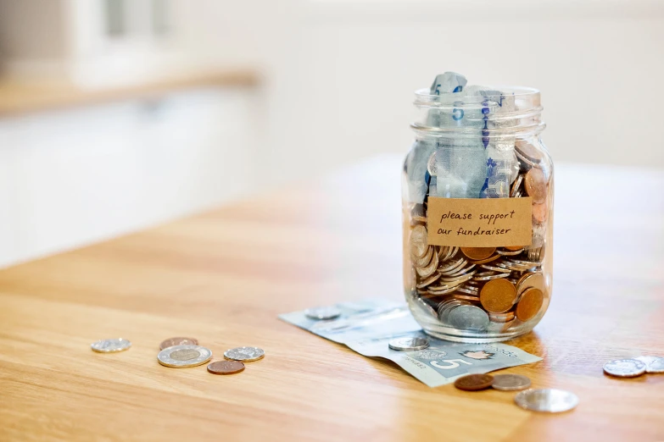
In terms of distance to the camera, which is greater: the banknote on table or the coin @ 546,400? The banknote on table is farther.
Distance between the brown paper tag @ 479,222 and the copper coin @ 474,382 please
(in mm) Roughly is fine. Around 85 millimetres.
please estimate depth for the copper coin @ 474,382
(in mm) Roughly is fine. Approximately 626 millimetres.
How far is it from the banknote on table @ 398,323 over to the mason jar @ 478,213, in mm? Roughly is fine. Looks like 100 millimetres.
